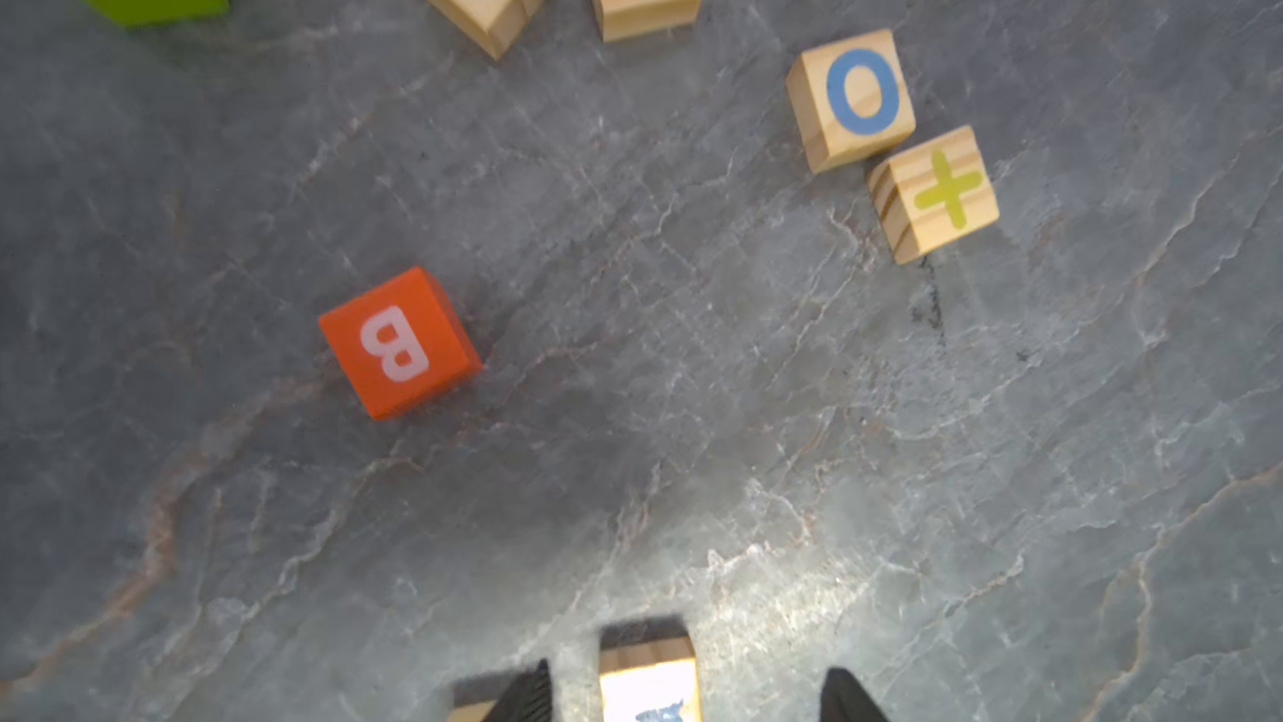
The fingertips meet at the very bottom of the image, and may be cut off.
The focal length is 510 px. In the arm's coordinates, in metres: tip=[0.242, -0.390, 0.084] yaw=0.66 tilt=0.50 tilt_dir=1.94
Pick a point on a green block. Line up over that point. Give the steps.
Green block: pixel (166, 3)
Going straight down, the gripper lands at: (635, 587)
Error right in the picture ≈ -0.126 m
Error up in the picture ≈ 0.154 m
Picture right, in the arm's axes = (cos(yaw), sin(yaw)) = (cos(0.66), sin(0.66)) = (0.790, 0.613)
Picture up, in the arm's axes = (-sin(yaw), cos(yaw)) = (-0.613, 0.790)
Move = error right * picture right + error up * picture up = -0.126 * (0.790, 0.613) + 0.154 * (-0.613, 0.790) = (-0.194, 0.044) m
New position = tip + move = (0.242, -0.390) + (-0.194, 0.044) = (0.048, -0.346) m
Length of the move = sqrt((-0.194)^2 + 0.044^2) = 0.199 m
Lined up to begin with (within 0.02 m)? 0.199 >= 0.02, so no
